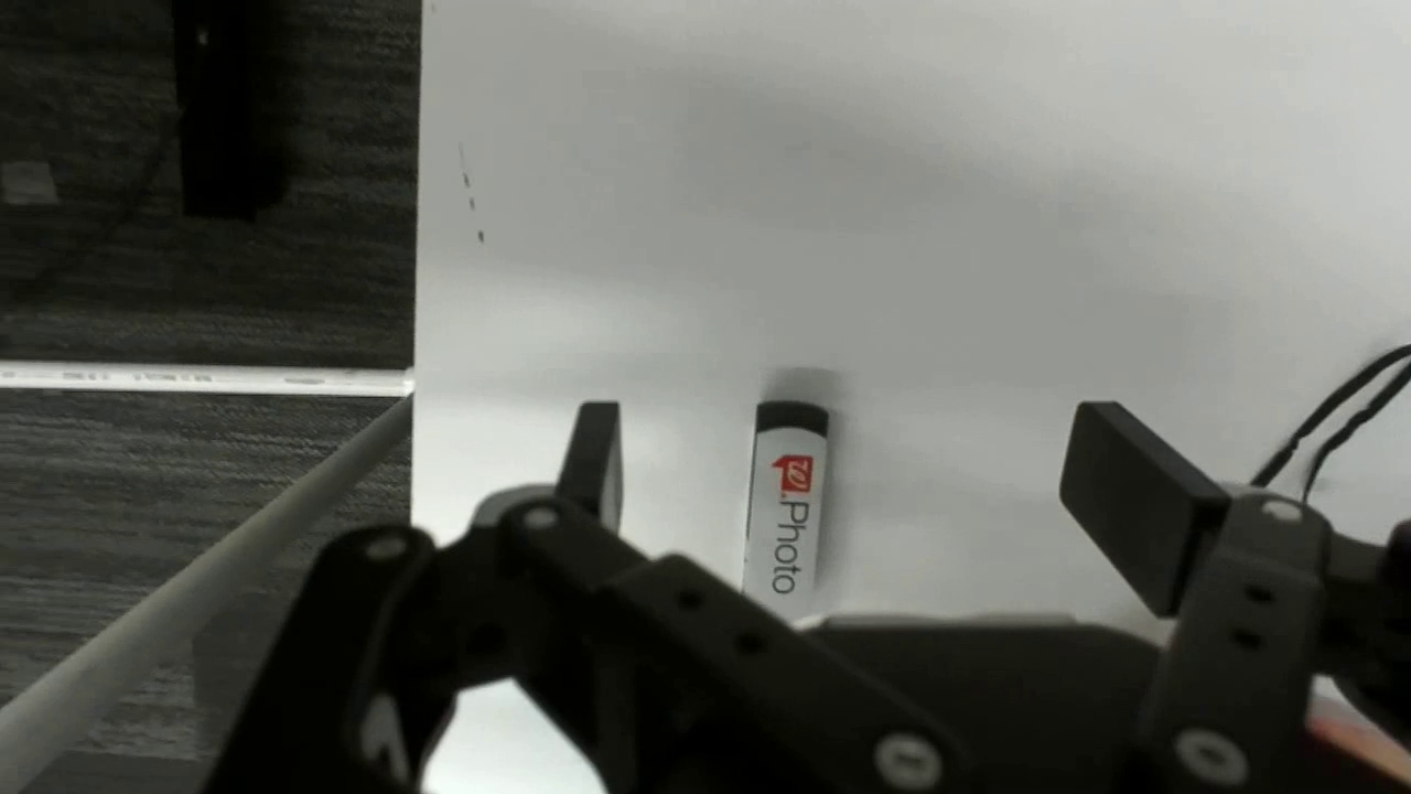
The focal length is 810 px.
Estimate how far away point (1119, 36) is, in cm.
19.4
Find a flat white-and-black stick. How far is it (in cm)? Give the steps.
Position in the image: (786, 508)
Edge pixels: (749, 507), (821, 513)
Size in pixels = √((821 - 749)² + (513 - 507)²) = 72 px
Real size ≈ 1.9 cm
Depth = focal length · real size / size in pixels = 810 · 1.9 / 72 = 21.4 cm
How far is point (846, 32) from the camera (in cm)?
19.4
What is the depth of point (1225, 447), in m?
0.212
